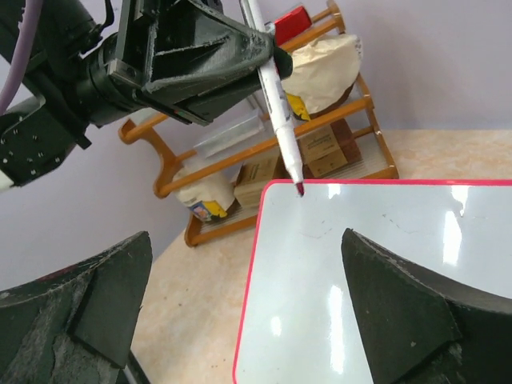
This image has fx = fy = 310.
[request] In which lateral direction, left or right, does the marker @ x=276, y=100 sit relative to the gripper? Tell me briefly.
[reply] Should be right.
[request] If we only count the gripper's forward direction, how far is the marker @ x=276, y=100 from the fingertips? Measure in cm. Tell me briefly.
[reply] About 6 centimetres.
